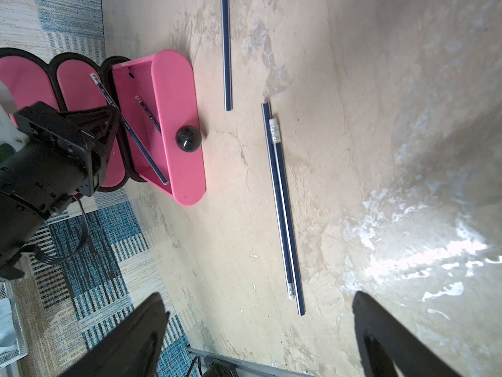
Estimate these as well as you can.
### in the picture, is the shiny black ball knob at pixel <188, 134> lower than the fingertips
no

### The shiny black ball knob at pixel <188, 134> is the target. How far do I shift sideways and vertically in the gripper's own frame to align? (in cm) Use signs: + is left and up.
+8.6, +2.7

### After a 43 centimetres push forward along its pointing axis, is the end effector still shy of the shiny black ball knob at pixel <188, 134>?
no

